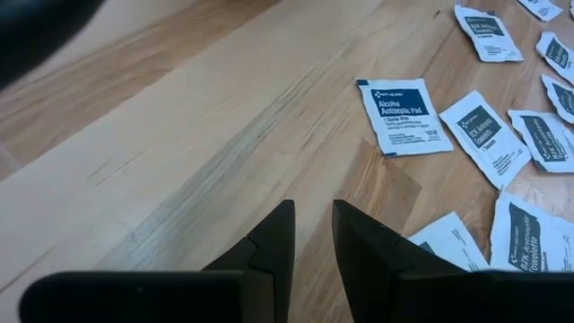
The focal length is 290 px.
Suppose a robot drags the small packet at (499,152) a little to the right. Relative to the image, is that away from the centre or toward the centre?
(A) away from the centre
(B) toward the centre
A

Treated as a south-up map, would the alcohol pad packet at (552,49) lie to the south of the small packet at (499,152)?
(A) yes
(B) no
A

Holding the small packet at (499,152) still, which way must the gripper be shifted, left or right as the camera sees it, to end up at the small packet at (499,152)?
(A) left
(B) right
B

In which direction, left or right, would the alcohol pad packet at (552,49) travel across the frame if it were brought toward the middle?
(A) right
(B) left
B

